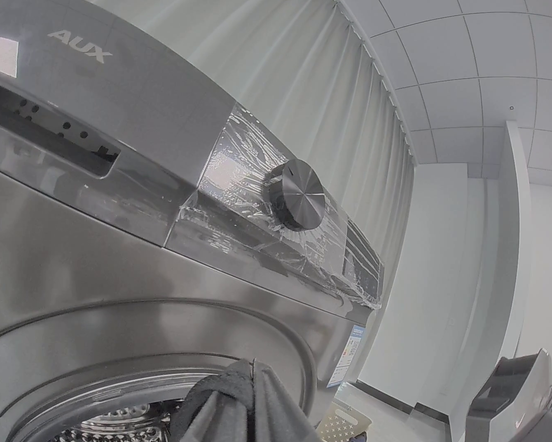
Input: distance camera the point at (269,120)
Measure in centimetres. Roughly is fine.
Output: 85
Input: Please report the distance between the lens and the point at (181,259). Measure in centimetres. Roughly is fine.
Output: 12
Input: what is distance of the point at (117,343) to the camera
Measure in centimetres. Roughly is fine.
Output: 10
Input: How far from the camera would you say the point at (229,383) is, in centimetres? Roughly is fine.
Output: 6
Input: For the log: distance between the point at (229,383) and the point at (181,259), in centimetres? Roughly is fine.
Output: 8
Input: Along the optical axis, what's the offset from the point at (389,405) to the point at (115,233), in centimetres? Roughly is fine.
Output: -144
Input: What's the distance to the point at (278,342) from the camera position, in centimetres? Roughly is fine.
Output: 20
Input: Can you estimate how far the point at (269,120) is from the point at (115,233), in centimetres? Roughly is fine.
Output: 87
